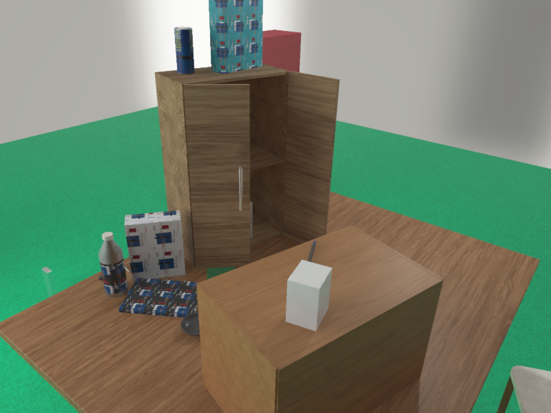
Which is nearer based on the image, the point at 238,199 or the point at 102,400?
the point at 102,400

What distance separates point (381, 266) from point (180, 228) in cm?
66.7

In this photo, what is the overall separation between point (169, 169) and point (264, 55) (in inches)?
61.08

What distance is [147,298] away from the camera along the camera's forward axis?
137.6cm

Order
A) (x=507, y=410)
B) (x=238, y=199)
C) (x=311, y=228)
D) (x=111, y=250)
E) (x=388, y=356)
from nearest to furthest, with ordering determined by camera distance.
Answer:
(x=388, y=356) → (x=111, y=250) → (x=238, y=199) → (x=311, y=228) → (x=507, y=410)

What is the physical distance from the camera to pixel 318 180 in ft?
5.078

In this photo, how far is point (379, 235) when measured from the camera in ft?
5.808

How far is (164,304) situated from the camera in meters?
1.353

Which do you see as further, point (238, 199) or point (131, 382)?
point (238, 199)

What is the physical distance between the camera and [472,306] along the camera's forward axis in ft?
4.596

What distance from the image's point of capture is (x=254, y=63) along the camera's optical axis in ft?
4.929

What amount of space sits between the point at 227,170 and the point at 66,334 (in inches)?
25.49

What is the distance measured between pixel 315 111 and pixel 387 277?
0.655 m

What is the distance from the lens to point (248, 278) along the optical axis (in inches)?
39.19

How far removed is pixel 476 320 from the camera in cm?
134.5

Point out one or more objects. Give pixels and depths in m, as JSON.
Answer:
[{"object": "box", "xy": [308, 294], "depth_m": 0.823}, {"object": "book", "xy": [161, 298], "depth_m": 1.378}, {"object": "bottle", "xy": [112, 267], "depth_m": 1.348}]

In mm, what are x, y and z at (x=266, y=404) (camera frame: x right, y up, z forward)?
(-16, -364, 834)

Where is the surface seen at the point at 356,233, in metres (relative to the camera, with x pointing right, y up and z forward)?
(0.211, -0.069, 1.183)
